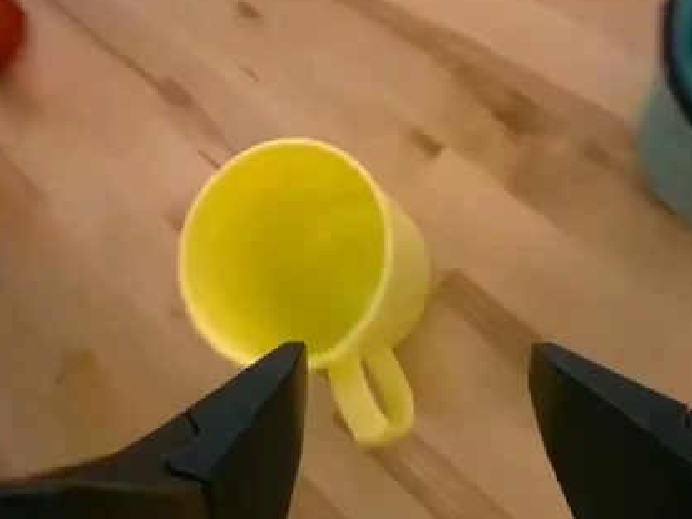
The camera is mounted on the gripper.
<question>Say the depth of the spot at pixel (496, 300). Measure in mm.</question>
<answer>~262 millimeters</answer>
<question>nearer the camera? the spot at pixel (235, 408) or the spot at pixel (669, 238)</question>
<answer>the spot at pixel (235, 408)</answer>
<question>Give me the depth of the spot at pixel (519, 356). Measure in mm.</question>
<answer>~254 millimeters</answer>
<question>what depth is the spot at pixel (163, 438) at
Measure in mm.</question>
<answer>~65 millimeters</answer>
